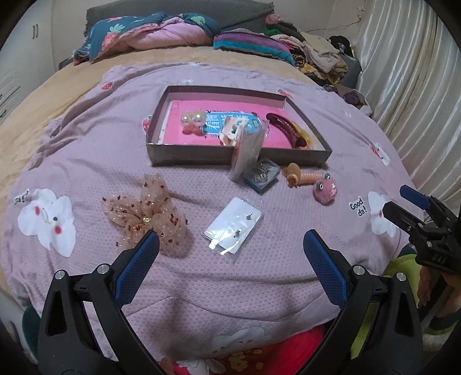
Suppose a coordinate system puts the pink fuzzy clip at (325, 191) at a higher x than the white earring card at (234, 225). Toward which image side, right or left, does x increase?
right

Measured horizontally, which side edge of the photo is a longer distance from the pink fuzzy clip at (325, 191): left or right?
left

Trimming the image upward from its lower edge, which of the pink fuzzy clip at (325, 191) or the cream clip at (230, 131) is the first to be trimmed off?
the pink fuzzy clip

